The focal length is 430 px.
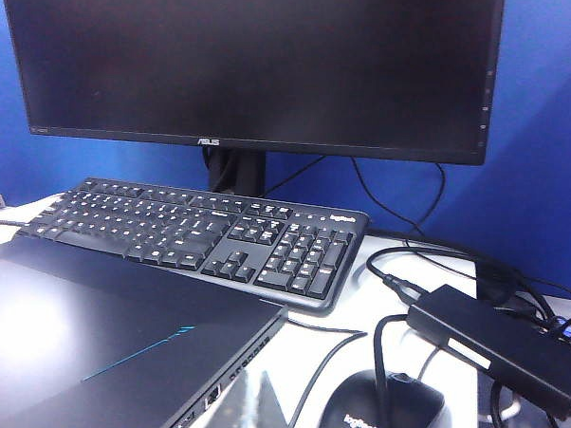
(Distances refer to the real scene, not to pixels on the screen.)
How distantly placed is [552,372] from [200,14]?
466 mm

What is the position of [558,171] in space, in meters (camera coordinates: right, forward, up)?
(0.328, 0.514, 0.051)

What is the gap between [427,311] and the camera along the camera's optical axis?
35.9cm

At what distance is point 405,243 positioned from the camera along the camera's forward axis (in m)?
0.585

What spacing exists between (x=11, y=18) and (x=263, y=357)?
22.32 inches

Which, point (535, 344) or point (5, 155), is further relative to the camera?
point (5, 155)

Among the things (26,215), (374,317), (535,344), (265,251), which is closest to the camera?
(535,344)

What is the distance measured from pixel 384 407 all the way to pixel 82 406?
17.8cm

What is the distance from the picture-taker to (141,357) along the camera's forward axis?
0.307m

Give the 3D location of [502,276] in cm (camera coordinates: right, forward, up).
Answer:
(27.1, 53.7, -7.8)

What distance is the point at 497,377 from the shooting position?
318mm

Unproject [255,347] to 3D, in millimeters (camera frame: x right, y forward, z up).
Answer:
(-23, 338, -104)

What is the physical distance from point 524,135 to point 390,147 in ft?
0.653

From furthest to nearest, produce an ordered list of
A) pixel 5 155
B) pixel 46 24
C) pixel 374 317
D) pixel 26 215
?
1. pixel 5 155
2. pixel 26 215
3. pixel 46 24
4. pixel 374 317

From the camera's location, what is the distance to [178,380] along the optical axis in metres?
0.286

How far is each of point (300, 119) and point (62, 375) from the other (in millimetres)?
318

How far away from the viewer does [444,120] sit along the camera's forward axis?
0.407 metres

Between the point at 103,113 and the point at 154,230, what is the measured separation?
179mm

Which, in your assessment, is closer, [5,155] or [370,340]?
[370,340]

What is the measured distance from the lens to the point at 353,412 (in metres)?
0.245

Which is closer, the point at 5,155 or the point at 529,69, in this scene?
the point at 529,69

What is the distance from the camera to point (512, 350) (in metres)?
0.326

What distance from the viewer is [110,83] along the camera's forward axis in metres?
0.554
